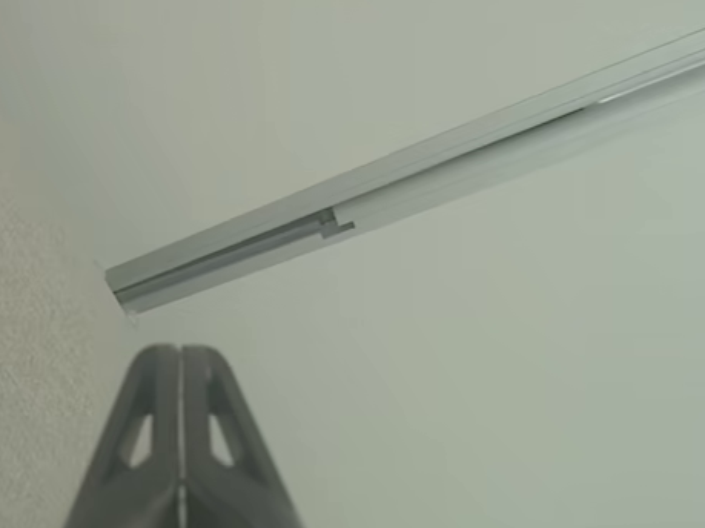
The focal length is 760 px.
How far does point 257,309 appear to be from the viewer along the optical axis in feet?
2.638

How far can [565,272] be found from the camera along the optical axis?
31.12 inches

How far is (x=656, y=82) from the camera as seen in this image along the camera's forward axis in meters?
0.659

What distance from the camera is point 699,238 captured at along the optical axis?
2.494 ft

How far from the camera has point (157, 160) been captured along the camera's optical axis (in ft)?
2.275

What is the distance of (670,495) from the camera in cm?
93.7

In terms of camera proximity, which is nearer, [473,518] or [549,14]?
[549,14]

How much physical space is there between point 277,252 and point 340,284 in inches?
2.99

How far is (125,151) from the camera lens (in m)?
0.685

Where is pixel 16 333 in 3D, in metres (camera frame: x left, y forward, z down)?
(0.139, 0.295, 0.029)

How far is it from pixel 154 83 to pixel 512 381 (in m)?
0.488

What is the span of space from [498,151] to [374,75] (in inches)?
5.17

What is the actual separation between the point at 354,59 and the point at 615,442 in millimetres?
523

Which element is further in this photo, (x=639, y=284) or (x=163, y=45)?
(x=639, y=284)

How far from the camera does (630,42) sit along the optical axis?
25.62 inches

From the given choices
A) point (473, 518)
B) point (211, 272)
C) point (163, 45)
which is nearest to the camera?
point (163, 45)

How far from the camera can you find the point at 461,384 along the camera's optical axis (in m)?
0.861

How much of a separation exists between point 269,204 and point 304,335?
0.556ft

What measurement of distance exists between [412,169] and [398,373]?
0.248 meters

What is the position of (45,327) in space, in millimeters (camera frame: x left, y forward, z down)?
(137, 323, 29)

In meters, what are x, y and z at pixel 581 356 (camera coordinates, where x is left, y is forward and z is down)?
(-0.227, 0.840, 0.095)

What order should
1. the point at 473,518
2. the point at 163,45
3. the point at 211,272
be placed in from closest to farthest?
1. the point at 163,45
2. the point at 211,272
3. the point at 473,518

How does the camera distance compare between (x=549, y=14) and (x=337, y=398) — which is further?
(x=337, y=398)
